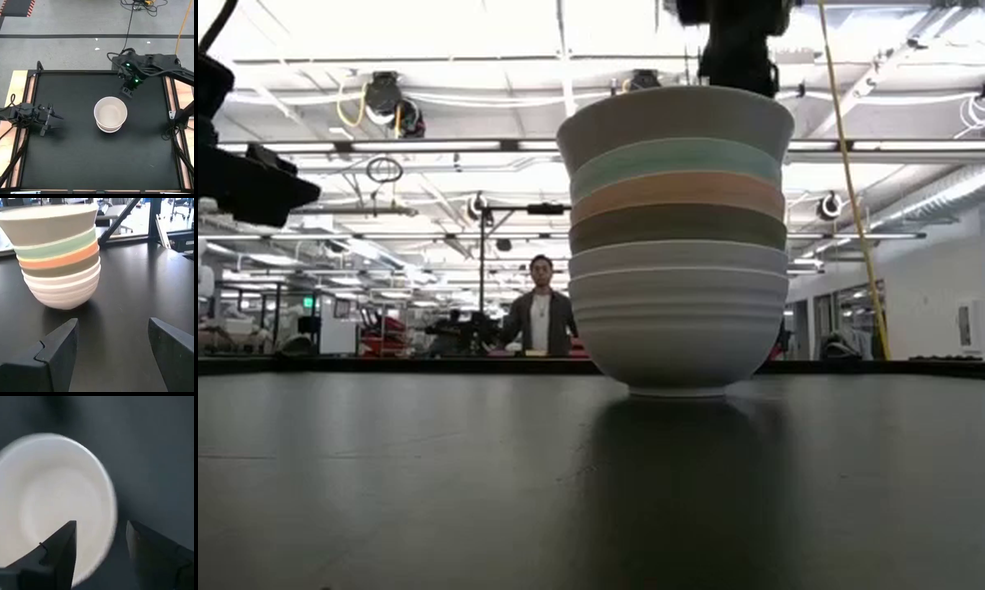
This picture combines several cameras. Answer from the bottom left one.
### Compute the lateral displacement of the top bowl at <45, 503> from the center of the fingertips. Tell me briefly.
About 68 mm to the left, I think.

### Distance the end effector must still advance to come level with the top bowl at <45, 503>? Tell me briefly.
Looks like 176 mm.

